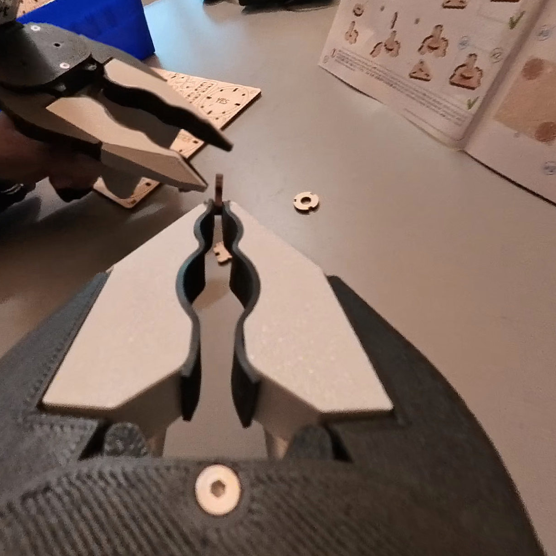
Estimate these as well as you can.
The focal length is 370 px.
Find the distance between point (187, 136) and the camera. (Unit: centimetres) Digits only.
32.4
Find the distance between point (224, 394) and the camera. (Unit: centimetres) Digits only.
19.9
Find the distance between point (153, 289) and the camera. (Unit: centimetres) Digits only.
8.6
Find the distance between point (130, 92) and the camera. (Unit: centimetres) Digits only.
21.7
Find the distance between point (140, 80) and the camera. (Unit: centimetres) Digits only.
22.1
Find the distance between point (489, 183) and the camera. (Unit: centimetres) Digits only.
25.1
